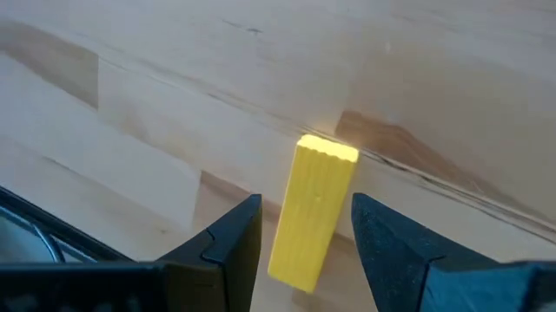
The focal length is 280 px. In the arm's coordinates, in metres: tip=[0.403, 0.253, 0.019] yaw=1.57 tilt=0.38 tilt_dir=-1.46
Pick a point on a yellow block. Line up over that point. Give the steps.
Yellow block: at (325, 159)
Where the gripper would land: (314, 197)
Offset right in the image ≈ 0.003 m
Offset up in the image ≈ 0.017 m
Image right, in the arm's axes = (cos(yaw), sin(yaw)) = (cos(1.57), sin(1.57)) = (0.001, 1.000)
Image up, in the arm's axes = (-sin(yaw), cos(yaw)) = (-1.000, 0.001)
Move = offset right * image right + offset up * image up = 0.003 * (0.001, 1.000) + 0.017 * (-1.000, 0.001) = (-0.017, 0.003) m
Goal = tip + move = (0.403, 0.253) + (-0.017, 0.003) = (0.386, 0.256) m
Length of the move = sqrt((-0.017)^2 + 0.003^2) = 0.017 m
Already lined up (within 0.02 m)? 0.017 < 0.02, so yes
